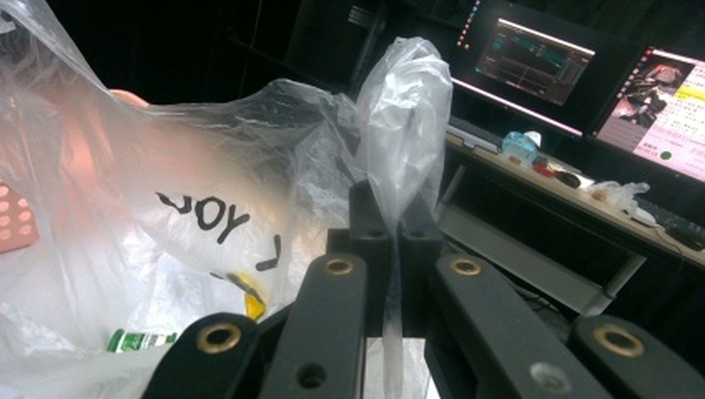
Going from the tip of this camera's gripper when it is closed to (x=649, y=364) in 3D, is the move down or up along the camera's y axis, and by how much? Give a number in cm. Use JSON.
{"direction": "down", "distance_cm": 1.7}

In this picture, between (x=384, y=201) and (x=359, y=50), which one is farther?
(x=359, y=50)

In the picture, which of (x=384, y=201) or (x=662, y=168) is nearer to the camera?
(x=384, y=201)

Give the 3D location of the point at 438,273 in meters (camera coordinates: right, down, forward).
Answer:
(0.017, 0.015, 0.071)

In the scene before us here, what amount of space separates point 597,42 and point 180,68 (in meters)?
1.59

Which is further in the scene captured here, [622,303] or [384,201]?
[622,303]

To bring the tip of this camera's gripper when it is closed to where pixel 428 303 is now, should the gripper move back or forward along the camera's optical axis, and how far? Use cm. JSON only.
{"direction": "back", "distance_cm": 3.2}

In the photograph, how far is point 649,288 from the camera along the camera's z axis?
1.61 metres

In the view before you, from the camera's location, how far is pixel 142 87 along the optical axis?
1.43 metres

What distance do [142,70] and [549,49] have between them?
1.58 metres

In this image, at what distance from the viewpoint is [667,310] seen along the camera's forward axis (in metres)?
1.59

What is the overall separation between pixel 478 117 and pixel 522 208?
19.91 inches

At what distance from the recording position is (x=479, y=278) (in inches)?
2.69

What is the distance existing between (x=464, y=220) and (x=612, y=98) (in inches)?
28.96

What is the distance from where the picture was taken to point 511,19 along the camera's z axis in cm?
140.5

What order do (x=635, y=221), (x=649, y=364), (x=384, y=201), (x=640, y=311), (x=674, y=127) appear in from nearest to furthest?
(x=649, y=364)
(x=384, y=201)
(x=635, y=221)
(x=674, y=127)
(x=640, y=311)

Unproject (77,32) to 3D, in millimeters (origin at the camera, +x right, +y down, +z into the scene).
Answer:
(-968, -588, 1264)

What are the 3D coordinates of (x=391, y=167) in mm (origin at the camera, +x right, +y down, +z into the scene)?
(10, -8, 94)

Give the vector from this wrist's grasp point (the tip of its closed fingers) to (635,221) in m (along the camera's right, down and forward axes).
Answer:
(0.826, 0.060, 0.941)

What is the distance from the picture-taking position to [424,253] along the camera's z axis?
3.09 inches

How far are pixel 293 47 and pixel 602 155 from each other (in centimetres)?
135.8

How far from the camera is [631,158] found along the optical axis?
1.29m

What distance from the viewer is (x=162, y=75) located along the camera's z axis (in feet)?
4.72

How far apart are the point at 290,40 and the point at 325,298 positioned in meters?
1.48

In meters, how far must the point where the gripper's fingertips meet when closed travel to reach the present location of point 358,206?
0.02

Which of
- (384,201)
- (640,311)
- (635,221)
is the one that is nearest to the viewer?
(384,201)

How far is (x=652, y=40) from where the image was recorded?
60.09 inches
